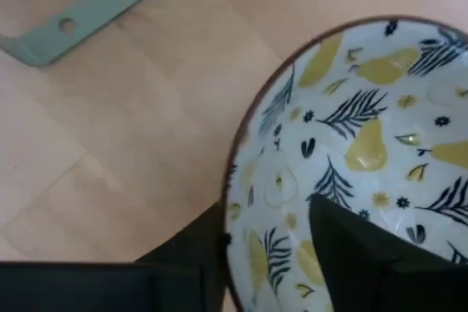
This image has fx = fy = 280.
The fingertips would come level with the whitish bowl near (380, 130) after a forward move of 2.5 centimeters.
Measured in the wrist cam image, the whitish bowl near (380, 130)'s vertical distance from the end effector's aim line is 2.3 centimeters up.
In the photo, the whitish bowl near (380, 130) is found to the right of the gripper.
